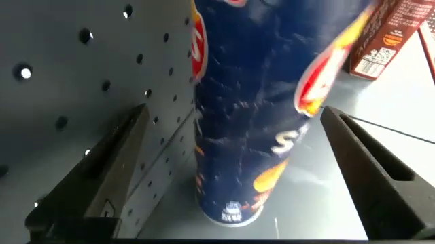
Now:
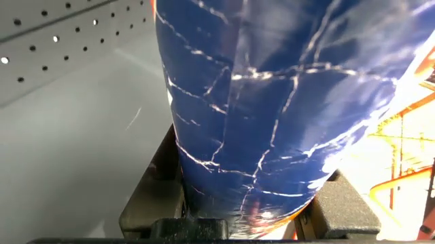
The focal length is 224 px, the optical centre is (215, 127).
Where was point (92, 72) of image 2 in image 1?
hidden
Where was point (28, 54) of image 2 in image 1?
[147, 192]
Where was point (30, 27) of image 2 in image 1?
[151, 163]
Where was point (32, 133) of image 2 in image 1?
out of view
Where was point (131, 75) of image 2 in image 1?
hidden
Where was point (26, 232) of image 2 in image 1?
out of view
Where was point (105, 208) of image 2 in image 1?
out of view
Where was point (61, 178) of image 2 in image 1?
out of view
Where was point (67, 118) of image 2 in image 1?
out of view
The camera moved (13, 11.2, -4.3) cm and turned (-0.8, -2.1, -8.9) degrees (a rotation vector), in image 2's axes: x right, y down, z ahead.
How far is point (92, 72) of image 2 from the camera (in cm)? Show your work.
Same point in image 1: hidden, so can't triangulate
Estimated depth ≈ 24.4 cm
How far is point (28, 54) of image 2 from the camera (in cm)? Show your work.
Same point in image 1: (147, 192)
Lens distortion: small
With the camera's turn undone = (147, 192) rotated by (0.8, 2.1, 8.9) degrees = (147, 177)
Shift in y = 177 - 54 = 123 px
Pixels from centre = 177 - 127 = 50 px
Depth = (focal length · move down - pixels from centre · move ahead) / shift = (224 · 11.2 - 50 · (-4.3)) / 123 = (2508.8 - (-215)) / 123 = 2723.8 / 123 = 22.1 cm
